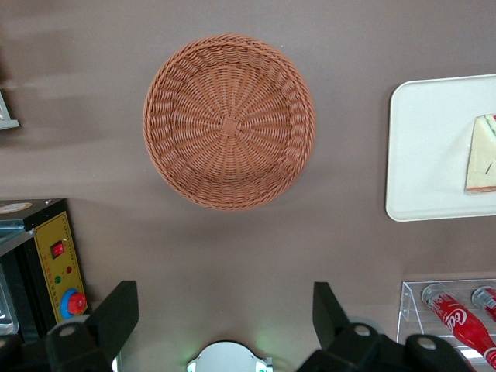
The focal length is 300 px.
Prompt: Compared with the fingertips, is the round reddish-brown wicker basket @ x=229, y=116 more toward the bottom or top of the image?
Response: Top

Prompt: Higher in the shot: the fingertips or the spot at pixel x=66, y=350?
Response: The fingertips

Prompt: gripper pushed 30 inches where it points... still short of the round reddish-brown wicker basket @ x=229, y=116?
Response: No

